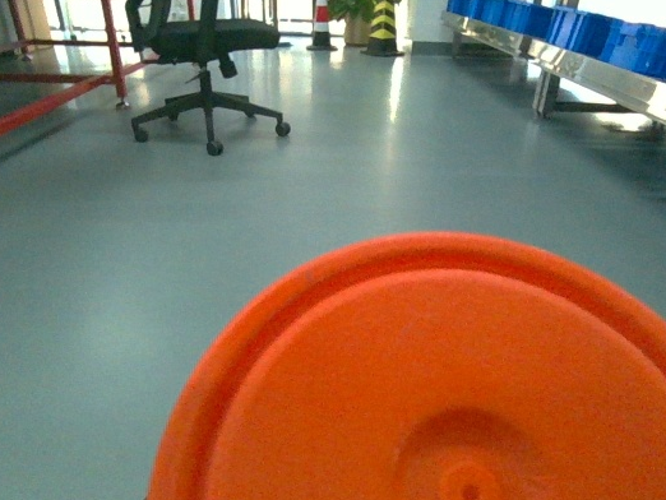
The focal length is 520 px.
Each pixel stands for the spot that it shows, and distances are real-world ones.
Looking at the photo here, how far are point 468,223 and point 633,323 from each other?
1486 mm

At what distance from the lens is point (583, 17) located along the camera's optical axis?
2.02m

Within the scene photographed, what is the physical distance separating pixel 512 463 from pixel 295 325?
41 mm

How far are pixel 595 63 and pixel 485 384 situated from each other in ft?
7.02

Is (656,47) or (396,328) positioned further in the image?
(656,47)

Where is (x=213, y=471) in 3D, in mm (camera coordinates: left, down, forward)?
(19, 35, 80)

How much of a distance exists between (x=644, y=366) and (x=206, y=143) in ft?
7.17

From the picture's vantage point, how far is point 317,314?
0.09 m

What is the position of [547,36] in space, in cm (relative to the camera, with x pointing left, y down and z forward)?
(-97.6, -97.4, 234.7)

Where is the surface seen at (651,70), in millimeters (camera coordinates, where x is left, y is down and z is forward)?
(-1011, -571, 1628)

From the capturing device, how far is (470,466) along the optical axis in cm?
7.9

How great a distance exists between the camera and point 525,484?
78 mm

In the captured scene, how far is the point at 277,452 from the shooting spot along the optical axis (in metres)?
0.08

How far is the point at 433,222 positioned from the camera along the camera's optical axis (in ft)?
5.01

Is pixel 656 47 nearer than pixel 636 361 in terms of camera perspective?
No

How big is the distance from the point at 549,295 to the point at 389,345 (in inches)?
1.07

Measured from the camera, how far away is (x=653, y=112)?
1.54 meters

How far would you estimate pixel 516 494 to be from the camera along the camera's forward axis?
0.08 m

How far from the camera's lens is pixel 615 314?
81mm

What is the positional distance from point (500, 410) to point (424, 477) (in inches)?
0.64
